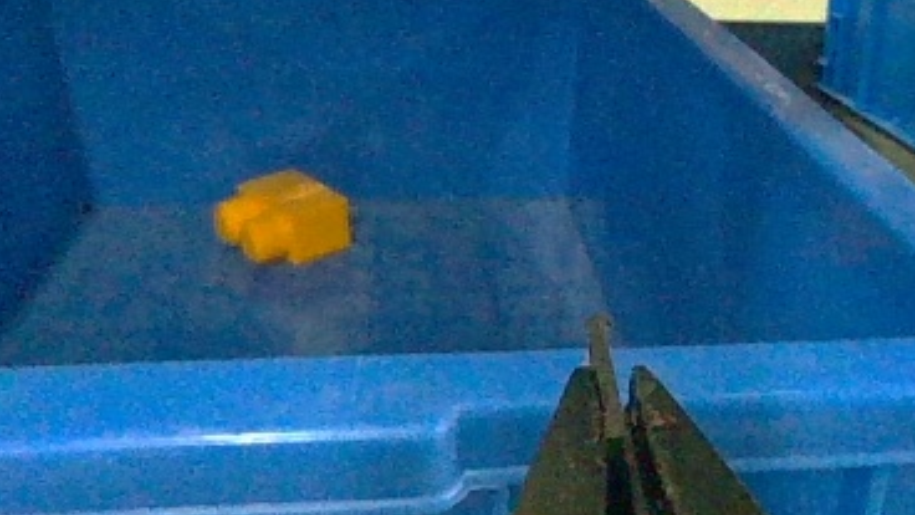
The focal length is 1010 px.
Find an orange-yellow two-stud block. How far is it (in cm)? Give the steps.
Pixel: (284, 215)
Edges: (215, 217), (351, 217)
Size in the image = 351 − 215 = 136 px
True size ≈ 7.8 cm
Depth = focal length × true size / size in the image = 1010 × 7.8 / 136 = 57.9 cm
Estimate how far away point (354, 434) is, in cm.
15.2
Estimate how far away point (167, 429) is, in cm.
15.1
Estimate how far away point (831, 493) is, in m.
0.187
